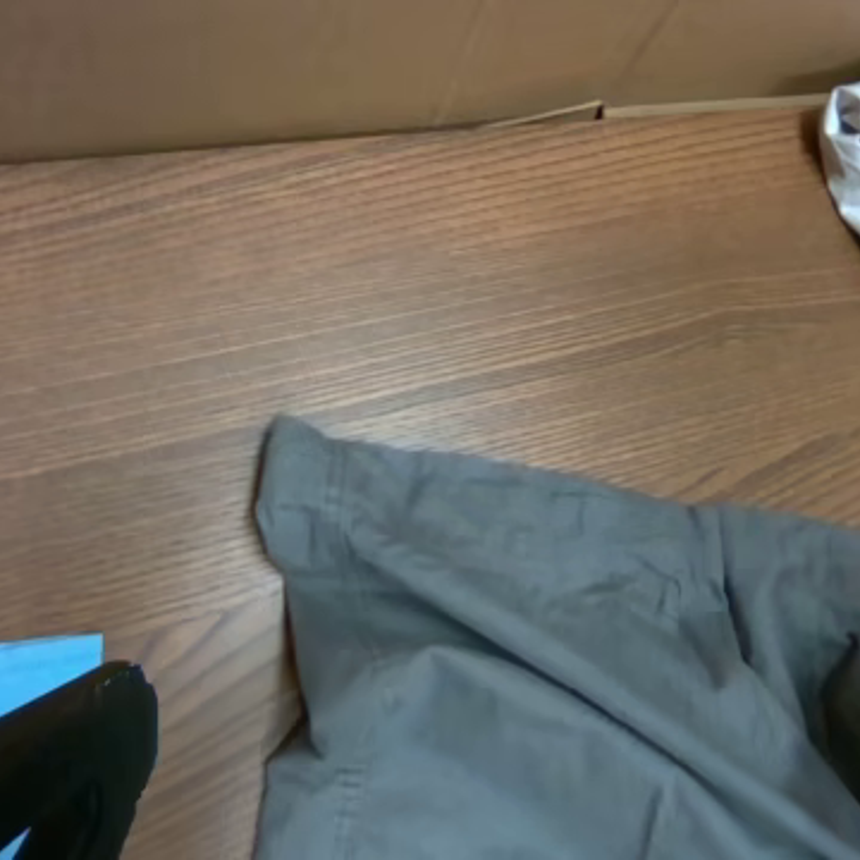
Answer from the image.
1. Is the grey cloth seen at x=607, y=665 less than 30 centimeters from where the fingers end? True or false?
False.
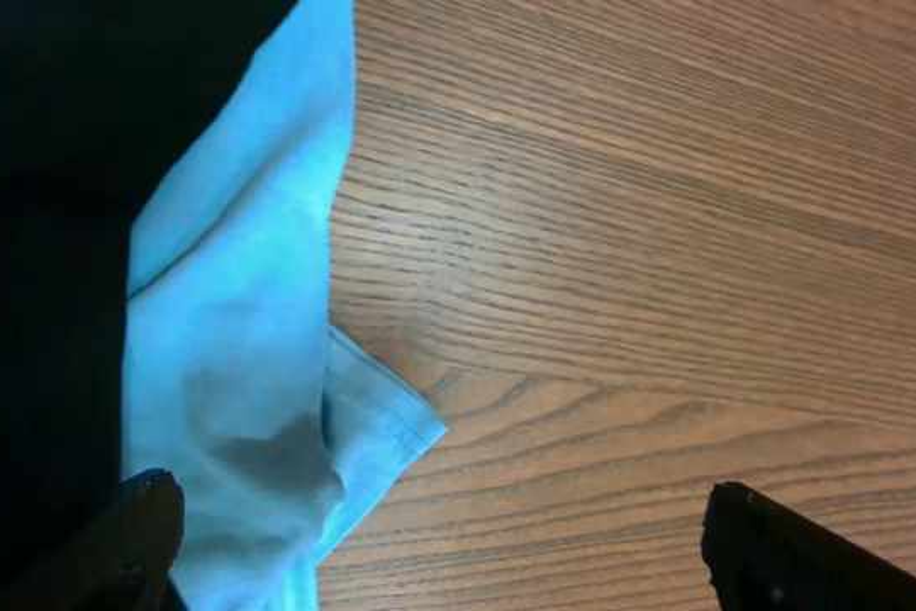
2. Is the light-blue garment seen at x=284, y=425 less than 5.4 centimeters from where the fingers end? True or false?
False.
